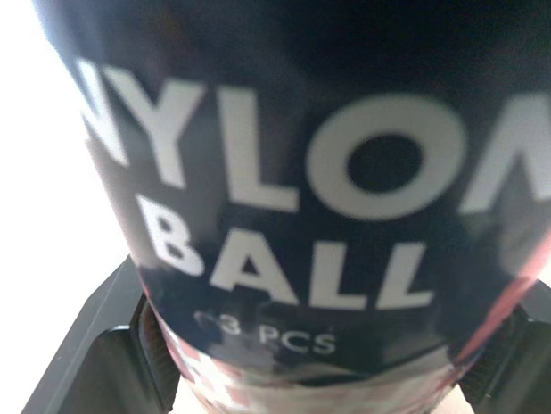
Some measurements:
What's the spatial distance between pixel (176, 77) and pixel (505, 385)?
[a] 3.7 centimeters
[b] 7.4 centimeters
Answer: b
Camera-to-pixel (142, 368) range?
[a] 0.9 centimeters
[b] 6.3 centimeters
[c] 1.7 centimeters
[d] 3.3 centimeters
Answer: b
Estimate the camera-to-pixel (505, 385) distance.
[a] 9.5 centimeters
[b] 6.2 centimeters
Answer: b
